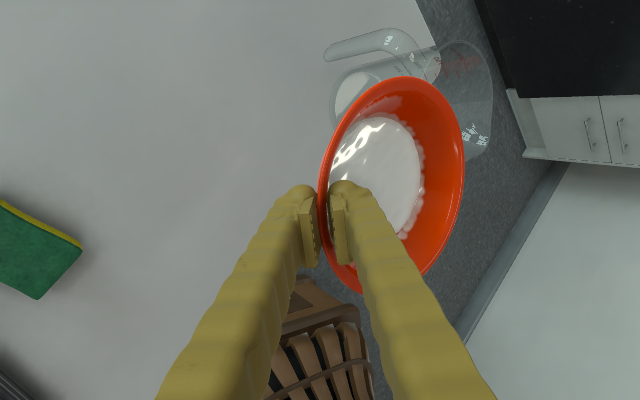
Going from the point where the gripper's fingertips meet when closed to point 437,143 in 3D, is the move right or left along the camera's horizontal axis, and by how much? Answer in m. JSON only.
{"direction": "right", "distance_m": 0.090}

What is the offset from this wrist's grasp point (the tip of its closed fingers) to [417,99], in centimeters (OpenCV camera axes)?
(6.6, -8.1, 3.4)

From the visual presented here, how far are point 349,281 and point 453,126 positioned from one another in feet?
0.471

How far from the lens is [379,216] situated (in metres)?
0.183

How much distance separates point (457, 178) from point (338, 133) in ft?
0.450

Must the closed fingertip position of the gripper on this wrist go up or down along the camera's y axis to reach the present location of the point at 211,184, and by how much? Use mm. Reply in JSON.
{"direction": "up", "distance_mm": 26}

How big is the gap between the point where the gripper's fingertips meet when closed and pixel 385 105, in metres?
0.094

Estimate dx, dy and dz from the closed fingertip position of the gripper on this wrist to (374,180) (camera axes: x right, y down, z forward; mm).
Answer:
(38, -25, 51)

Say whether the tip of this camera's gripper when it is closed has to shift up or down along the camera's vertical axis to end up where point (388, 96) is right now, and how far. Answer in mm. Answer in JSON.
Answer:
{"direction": "up", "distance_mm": 79}

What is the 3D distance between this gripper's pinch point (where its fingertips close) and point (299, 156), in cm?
22.3

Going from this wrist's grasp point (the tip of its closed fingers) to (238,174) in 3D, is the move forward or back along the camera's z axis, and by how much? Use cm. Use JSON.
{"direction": "forward", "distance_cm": 17.3}

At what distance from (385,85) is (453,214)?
0.132 m

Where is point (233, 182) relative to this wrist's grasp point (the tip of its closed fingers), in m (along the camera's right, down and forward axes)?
(-0.095, -0.029, 0.171)

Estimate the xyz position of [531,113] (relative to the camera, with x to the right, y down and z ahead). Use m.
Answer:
(1.120, -0.458, 2.008)

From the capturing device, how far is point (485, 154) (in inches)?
78.46

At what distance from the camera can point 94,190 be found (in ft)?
1.086

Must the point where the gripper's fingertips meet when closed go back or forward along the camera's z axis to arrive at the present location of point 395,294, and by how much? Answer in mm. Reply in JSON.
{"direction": "back", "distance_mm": 118}

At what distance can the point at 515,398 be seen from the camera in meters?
1.751

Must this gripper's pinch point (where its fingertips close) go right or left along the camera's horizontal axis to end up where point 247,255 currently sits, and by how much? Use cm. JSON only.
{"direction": "left", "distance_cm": 3.3}

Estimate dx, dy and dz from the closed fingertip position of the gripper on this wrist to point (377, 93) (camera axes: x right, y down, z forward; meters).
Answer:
(0.032, -0.075, -0.002)
